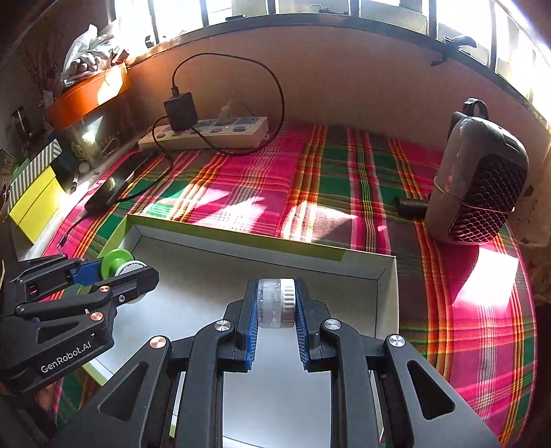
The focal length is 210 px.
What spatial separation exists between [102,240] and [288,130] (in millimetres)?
336

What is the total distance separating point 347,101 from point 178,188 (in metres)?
0.315

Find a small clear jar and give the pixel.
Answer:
[275, 303]

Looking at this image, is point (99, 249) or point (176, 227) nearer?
point (176, 227)

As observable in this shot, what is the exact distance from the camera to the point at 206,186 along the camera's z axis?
9.78 inches

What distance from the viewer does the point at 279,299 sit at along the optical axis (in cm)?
9.5

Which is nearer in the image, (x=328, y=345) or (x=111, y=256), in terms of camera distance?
(x=328, y=345)

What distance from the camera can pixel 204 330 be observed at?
69 millimetres

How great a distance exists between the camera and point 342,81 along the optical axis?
0.285 m

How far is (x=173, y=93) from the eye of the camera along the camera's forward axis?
0.289 m

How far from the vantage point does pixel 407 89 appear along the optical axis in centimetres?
24.7

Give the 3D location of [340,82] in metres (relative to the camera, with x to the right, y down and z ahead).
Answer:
(0.115, -0.257, 0.286)

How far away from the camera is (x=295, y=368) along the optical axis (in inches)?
4.72

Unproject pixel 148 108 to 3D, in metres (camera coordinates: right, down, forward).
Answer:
(-0.326, -0.319, 0.409)

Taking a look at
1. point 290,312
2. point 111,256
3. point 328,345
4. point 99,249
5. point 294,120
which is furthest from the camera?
point 294,120

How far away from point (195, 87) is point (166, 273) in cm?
39.8

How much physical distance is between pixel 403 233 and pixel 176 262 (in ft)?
0.731

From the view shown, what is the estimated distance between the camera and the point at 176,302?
15.4 cm
